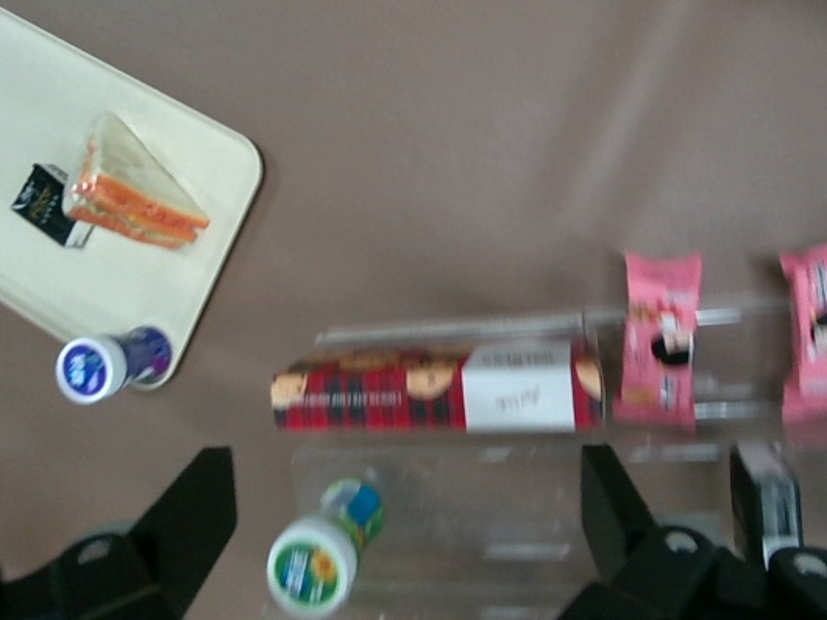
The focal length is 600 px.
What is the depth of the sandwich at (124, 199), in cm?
52.4
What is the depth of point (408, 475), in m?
0.54
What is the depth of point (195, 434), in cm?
57.9
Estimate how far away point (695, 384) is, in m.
0.49
